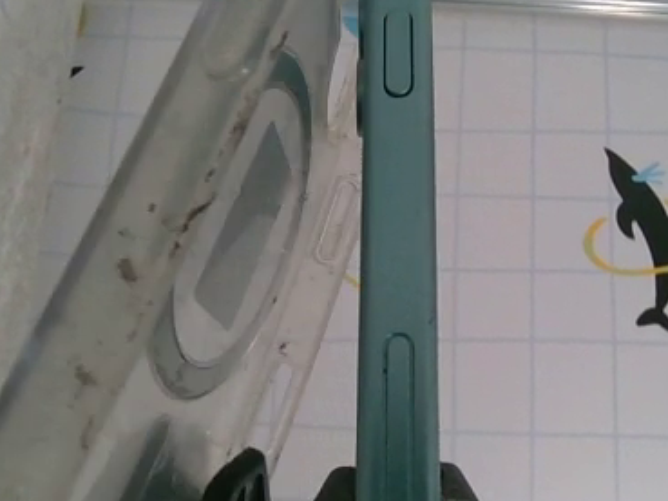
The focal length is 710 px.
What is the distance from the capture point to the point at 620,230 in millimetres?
678

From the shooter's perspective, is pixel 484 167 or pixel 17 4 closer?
pixel 17 4

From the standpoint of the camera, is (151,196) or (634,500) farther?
(634,500)

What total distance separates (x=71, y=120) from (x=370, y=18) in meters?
0.703

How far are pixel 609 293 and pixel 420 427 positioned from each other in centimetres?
64.9

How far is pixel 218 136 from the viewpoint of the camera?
86 millimetres

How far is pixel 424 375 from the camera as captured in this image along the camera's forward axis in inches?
2.74

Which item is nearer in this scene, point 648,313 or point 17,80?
point 17,80

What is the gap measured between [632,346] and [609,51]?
307 millimetres

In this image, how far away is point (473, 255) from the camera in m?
0.678

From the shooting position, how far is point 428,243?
0.238 feet

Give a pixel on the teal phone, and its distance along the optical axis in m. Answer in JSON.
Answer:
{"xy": [395, 274], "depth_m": 0.072}

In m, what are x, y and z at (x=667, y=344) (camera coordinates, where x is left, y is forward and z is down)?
(-0.316, 0.651, 0.089)

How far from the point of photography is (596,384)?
645 millimetres

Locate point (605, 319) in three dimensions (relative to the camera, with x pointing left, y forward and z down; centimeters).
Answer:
(-25.9, 65.9, 6.6)

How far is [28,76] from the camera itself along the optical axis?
1.918 feet

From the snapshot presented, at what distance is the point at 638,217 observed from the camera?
2.232ft
